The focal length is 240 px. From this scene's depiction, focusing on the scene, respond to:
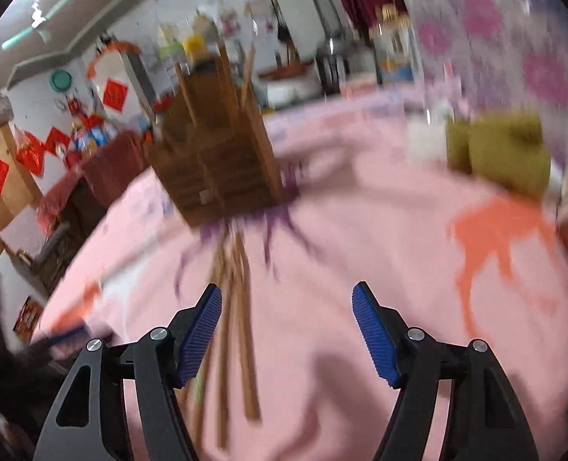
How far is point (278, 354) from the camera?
15.3cm

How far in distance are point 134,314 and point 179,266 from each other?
0.087 m

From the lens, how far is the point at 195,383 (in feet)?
0.492

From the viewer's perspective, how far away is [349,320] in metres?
0.154

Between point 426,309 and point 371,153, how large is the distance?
0.797 feet

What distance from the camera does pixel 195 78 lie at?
244mm

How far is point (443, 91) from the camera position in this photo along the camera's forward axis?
0.438 meters

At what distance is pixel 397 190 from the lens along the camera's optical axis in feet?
0.767

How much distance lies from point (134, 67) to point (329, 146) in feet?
8.720

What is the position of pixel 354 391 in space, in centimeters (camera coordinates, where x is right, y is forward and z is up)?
(4.3, 11.5, -9.9)

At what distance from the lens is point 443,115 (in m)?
0.350

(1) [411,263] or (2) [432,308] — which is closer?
(2) [432,308]

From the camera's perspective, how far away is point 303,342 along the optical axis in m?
0.154

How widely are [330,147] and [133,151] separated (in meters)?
2.126

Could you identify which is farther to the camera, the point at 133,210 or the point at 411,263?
the point at 133,210

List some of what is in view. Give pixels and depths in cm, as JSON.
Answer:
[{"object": "loose chopsticks", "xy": [241, 326], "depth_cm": 18.2}, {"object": "holder", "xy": [218, 160], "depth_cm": 26.1}]

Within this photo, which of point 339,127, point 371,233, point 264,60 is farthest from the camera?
point 264,60

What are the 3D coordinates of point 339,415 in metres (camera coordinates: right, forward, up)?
(0.033, 0.106, -0.111)
